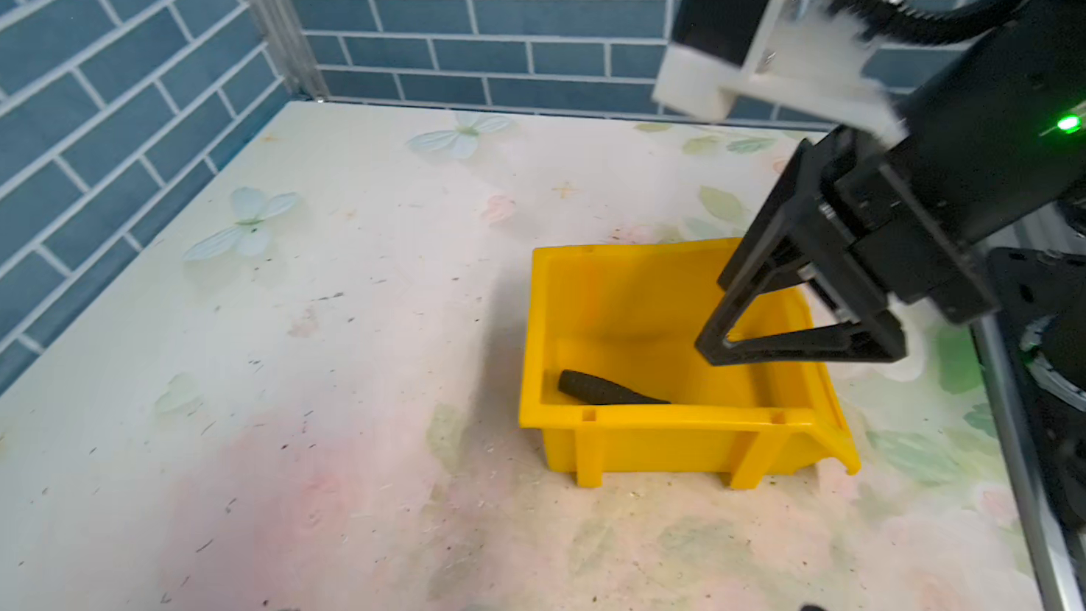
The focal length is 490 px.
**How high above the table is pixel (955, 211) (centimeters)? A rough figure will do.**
Its height is 18 cm.

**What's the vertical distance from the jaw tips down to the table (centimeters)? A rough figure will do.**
I'd estimate 19 cm.

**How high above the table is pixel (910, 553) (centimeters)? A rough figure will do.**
It's 0 cm up.

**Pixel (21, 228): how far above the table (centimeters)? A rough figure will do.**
It's 6 cm up.

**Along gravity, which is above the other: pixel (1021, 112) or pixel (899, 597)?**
It's pixel (1021, 112).

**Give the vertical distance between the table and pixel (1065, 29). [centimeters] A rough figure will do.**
It's 23 cm up.

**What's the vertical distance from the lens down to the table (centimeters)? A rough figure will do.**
The camera is at 30 cm.

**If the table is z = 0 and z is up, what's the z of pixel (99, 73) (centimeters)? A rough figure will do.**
It's 12 cm up.

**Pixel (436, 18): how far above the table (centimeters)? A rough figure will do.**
Its height is 7 cm.

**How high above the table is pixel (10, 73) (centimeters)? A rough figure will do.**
Its height is 14 cm.

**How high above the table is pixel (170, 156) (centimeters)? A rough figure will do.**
It's 3 cm up.

